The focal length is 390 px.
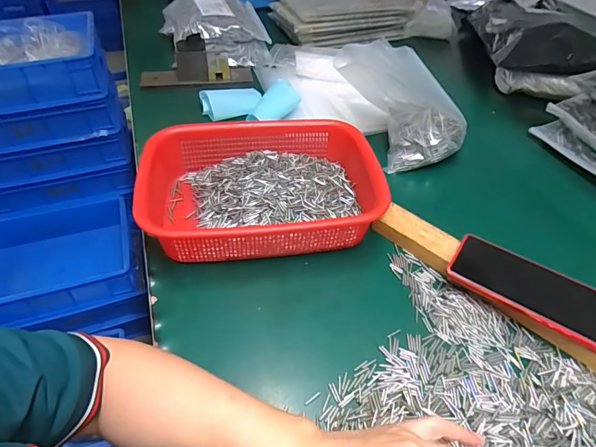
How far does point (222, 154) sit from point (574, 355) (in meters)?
0.48

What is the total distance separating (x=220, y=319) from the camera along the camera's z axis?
417 millimetres

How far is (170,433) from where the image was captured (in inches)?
11.58

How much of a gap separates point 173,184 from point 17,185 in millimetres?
775

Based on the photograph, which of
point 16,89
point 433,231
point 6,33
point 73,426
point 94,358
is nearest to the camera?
point 73,426

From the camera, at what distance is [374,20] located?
0.90m

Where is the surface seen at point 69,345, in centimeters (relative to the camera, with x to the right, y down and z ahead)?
(-17.7, 9.4, 30.3)

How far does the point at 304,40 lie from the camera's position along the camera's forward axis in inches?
34.82

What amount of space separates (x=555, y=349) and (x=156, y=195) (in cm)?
47.9

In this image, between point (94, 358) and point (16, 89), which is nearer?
point (94, 358)

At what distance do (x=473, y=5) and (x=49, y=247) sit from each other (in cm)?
133.3

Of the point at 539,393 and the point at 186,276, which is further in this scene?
the point at 186,276

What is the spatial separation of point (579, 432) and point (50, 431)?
42.3cm

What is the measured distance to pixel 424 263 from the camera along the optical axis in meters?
0.48

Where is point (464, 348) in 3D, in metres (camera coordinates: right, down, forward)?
(0.169, 0.127, 0.403)

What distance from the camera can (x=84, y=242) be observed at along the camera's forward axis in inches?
46.01

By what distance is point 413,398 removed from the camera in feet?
1.21

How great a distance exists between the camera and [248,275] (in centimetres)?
45.9

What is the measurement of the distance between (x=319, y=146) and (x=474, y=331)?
314 millimetres

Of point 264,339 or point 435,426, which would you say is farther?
point 264,339

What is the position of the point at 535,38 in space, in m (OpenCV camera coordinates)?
(0.442, -0.344, 0.744)

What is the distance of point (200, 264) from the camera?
1.524 feet

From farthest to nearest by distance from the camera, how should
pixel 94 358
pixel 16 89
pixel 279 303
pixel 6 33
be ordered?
pixel 6 33 → pixel 16 89 → pixel 279 303 → pixel 94 358
